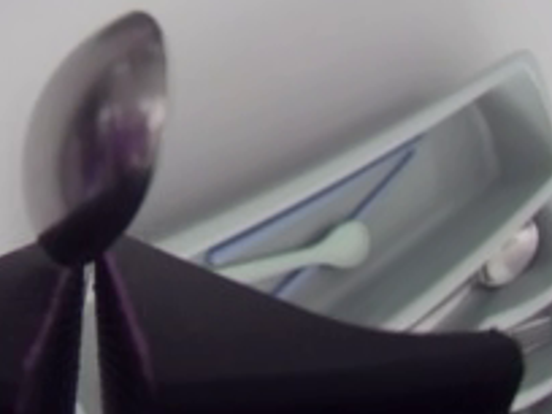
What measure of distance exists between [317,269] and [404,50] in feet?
0.538

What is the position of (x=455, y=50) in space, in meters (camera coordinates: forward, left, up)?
(0.435, -0.138, 0.108)

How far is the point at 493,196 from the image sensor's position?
0.407 meters

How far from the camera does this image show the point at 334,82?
355 millimetres

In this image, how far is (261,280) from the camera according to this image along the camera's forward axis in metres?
0.307

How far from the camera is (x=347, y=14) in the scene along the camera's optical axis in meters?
0.369

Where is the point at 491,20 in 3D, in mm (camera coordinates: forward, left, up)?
(474, -185, 141)

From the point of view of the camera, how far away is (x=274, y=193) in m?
0.264

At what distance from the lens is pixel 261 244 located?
308mm

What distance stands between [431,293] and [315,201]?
0.080m

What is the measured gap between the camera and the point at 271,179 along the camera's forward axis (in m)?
0.321

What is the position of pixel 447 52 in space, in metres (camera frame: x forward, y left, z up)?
(0.429, -0.129, 0.104)

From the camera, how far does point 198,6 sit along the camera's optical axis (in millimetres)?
304

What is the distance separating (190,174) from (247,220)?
0.051 meters

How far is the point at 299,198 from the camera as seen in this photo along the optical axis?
0.888 feet
